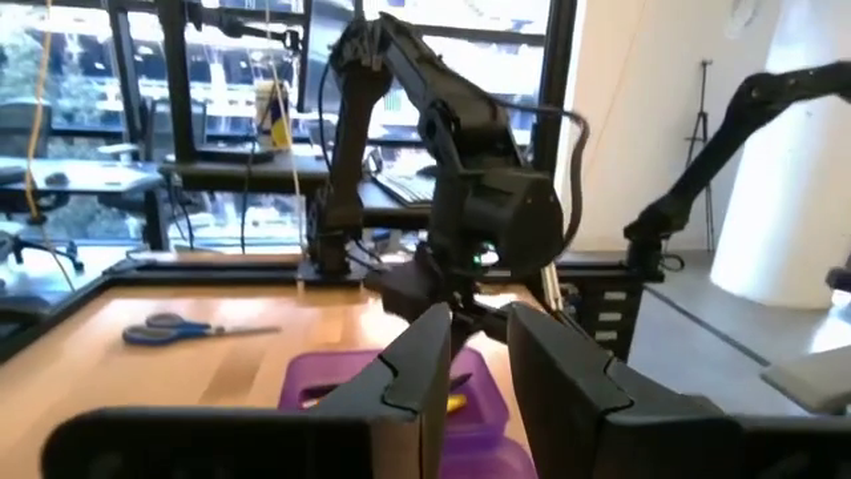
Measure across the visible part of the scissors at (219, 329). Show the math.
Physical span ≈ 19.9 cm
Edge pixels: (125, 329), (279, 329)
Span in pixels = 279 - 125 = 154 px
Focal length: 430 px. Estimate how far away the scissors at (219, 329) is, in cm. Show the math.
Depth = focal length · physical span / span in pixels = 430 · 19.9 / 154 = 55.6 cm
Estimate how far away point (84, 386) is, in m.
0.468
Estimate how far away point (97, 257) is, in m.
2.710
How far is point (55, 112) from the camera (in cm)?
299.1
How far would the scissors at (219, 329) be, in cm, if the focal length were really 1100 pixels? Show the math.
Depth = focal length · physical span / span in pixels = 1100 · 19.9 / 154 = 142.1 cm
